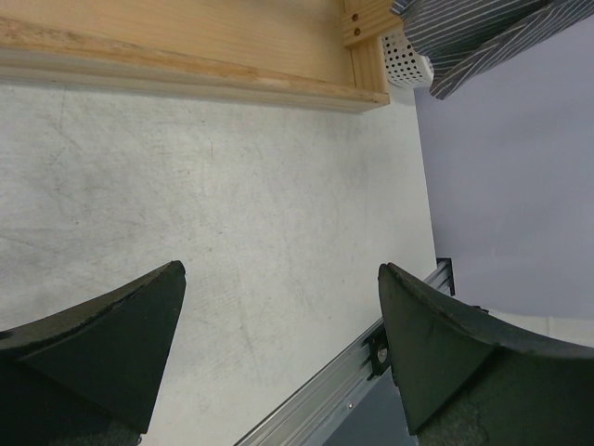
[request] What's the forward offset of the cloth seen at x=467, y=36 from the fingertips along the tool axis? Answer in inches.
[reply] 11.7 in
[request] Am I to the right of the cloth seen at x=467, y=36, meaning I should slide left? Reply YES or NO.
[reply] NO
